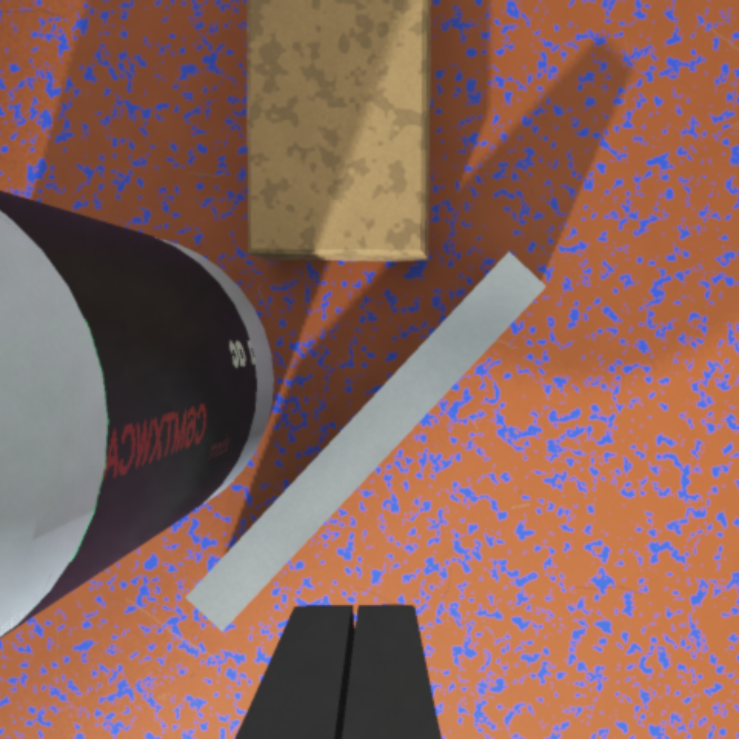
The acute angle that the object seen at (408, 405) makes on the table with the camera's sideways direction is 47°.
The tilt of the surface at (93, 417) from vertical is 0°.
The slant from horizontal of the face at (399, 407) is 0°.
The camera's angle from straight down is 7°.
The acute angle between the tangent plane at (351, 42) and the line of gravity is 90°.
